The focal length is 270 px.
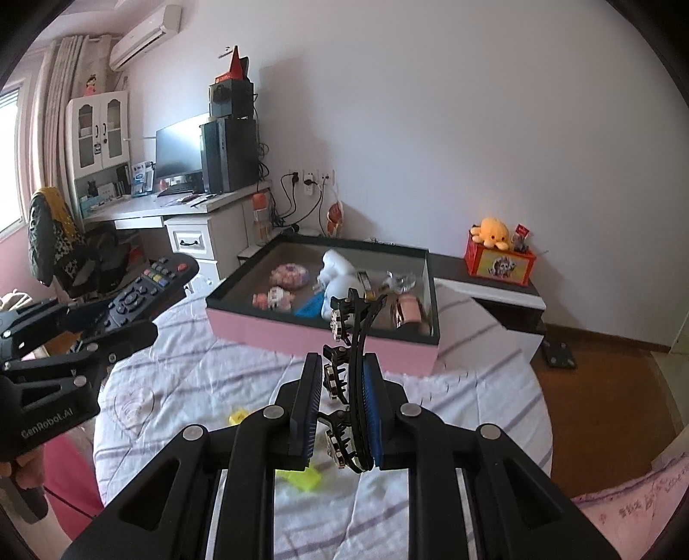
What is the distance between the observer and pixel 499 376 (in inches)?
10.38

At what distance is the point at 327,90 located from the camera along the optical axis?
40.63 inches

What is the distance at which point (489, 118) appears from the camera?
89.8 cm

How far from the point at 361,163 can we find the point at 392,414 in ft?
4.329

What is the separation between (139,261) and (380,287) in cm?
239.4

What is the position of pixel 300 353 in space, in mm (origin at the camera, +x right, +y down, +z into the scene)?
(-44, 67, 300)

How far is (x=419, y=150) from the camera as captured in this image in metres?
1.088

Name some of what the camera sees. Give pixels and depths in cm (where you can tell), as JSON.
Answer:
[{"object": "low stand", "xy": [486, 293], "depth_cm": 100.2}, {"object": "striped cloth", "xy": [193, 370], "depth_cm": 27.3}, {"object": "black hair clip", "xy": [353, 340], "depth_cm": 11.8}, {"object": "white desk", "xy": [189, 206], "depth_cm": 94.4}, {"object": "yellow highlighter", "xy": [301, 476], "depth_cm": 17.2}, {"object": "chair", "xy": [56, 237]}]

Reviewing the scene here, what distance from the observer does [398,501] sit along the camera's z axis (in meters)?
0.160

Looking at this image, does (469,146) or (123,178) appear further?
(123,178)

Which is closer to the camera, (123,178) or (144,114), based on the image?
(144,114)

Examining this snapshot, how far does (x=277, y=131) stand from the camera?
120.1 cm

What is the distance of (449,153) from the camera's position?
3.450 ft

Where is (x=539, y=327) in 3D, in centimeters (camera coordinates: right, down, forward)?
(94.7, 15.3, 98.5)

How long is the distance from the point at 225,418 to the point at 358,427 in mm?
193

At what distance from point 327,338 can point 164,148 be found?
68.83 inches

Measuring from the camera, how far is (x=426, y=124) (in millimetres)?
1010

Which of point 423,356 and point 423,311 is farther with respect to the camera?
point 423,311
